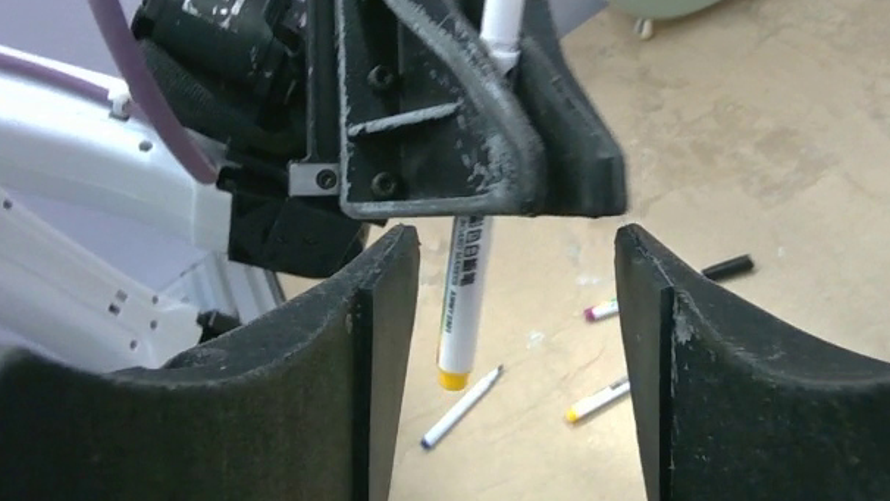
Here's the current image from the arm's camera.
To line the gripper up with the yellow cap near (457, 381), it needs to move 0.7 in to the left.
